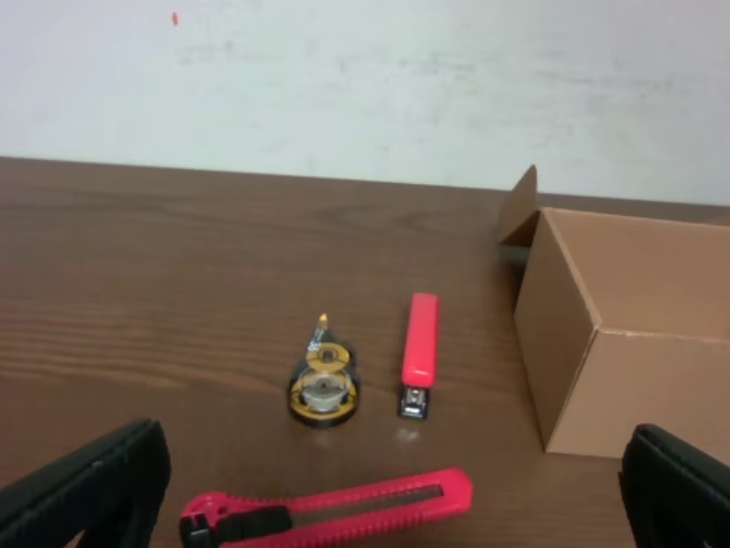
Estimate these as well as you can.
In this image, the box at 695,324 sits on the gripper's right.
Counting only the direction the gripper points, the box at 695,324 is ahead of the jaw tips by 27.0 cm.
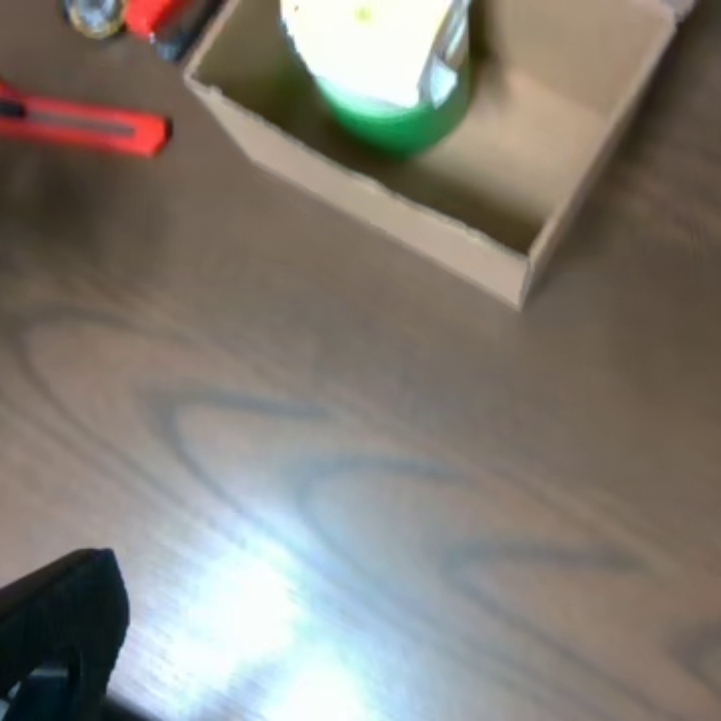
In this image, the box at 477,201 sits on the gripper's right.
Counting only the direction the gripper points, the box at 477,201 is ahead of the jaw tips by 32.2 cm.
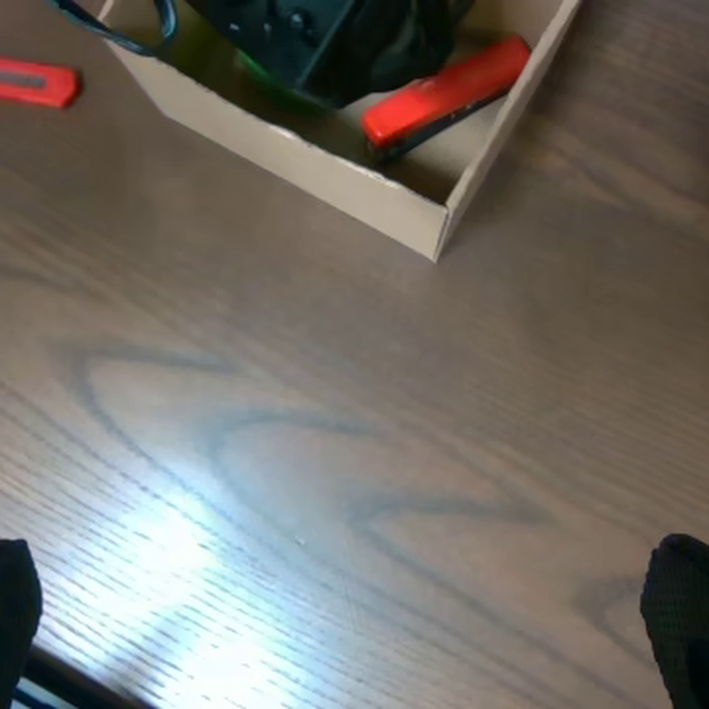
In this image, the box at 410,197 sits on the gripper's right.
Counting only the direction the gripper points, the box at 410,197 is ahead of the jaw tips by 20.6 cm.
